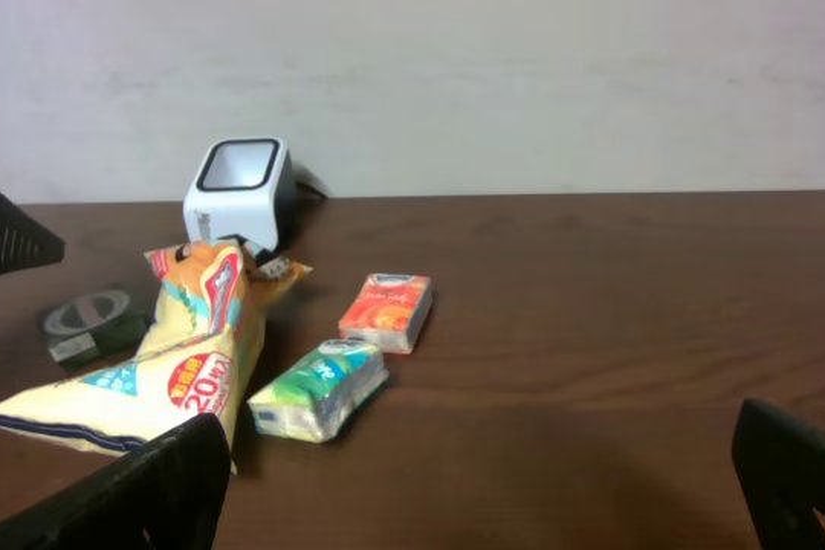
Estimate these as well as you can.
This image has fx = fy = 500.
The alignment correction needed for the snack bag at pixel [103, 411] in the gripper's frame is 19.4 cm to the left and 10.2 cm down.
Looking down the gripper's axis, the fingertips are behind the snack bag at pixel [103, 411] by 13.1 cm.
